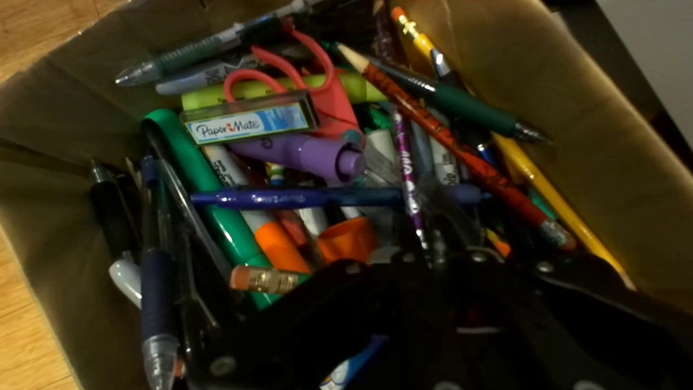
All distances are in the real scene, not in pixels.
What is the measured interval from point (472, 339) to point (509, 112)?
0.12 m

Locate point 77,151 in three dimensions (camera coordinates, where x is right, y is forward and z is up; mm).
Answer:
(-125, 184, 21)

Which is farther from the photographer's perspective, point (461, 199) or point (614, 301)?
point (461, 199)

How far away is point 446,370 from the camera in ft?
0.24

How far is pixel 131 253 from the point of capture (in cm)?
16.8

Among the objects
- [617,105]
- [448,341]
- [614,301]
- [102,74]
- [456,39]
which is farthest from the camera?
[456,39]

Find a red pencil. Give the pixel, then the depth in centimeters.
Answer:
[460,146], 18.3 centimeters

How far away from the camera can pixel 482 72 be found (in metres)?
0.18

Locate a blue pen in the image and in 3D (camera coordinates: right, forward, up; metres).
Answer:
[298,199], at (-0.022, 0.171, -0.001)

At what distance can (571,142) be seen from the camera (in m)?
0.16

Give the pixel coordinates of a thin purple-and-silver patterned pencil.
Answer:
(405, 163)

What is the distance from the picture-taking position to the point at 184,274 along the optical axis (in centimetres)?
15.3

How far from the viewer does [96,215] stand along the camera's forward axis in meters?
0.18

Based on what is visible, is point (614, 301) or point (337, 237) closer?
point (614, 301)

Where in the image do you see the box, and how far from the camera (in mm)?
[612, 130], 146 mm

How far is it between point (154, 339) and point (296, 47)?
0.15 metres

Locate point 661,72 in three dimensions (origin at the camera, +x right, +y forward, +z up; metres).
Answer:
(0.164, 0.209, 0.066)

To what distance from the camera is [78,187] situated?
180mm

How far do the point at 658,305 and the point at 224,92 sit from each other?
0.604ft

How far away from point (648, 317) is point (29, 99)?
8.42 inches

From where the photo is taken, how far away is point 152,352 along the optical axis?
123 mm

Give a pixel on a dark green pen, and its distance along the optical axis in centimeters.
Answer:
(476, 109), 18.1 centimeters
